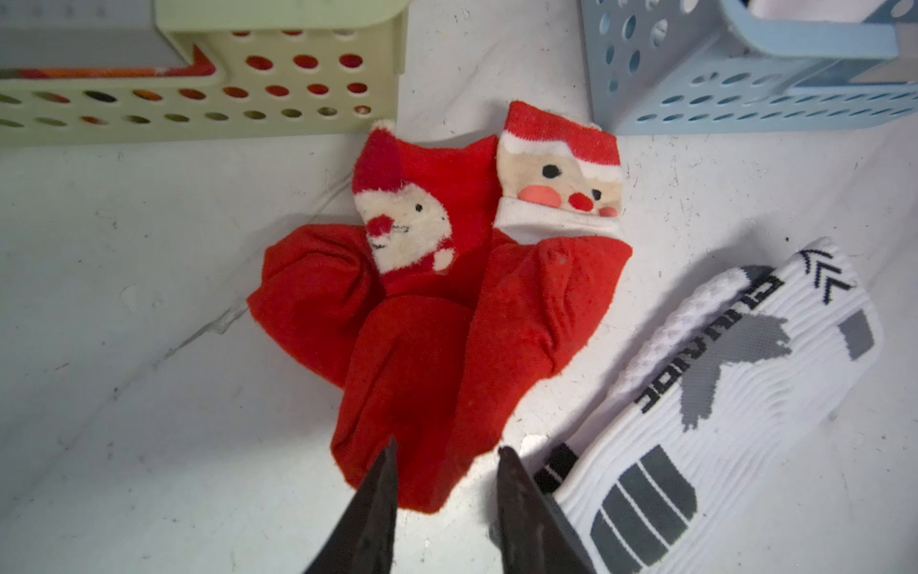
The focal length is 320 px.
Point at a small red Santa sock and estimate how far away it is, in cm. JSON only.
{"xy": [559, 252], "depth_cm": 12.6}
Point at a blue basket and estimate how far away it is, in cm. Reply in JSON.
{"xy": [709, 70], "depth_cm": 12.3}
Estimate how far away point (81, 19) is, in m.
0.072
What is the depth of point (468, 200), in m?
0.156
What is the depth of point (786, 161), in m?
0.199
